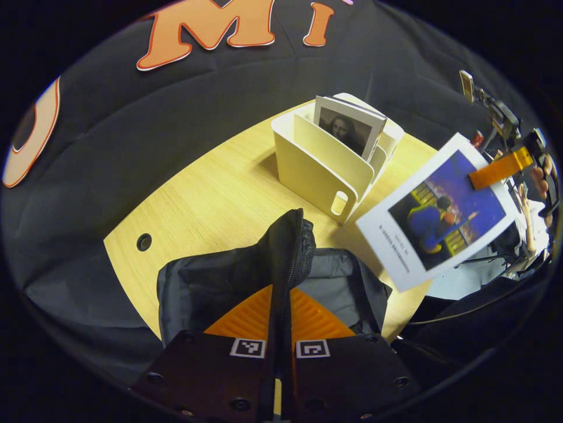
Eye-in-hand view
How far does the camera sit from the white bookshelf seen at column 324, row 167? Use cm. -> 33.2 centimeters or so.
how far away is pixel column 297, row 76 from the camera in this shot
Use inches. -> 20.9 inches.
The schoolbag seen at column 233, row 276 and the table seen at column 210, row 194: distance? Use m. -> Looks like 0.281 meters.
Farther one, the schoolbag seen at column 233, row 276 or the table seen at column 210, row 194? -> The table is the farther one.
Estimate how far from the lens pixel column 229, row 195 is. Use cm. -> Pixel column 229, row 195 sits about 48.4 centimeters away.
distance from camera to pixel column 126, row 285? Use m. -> Its depth is about 0.339 meters.
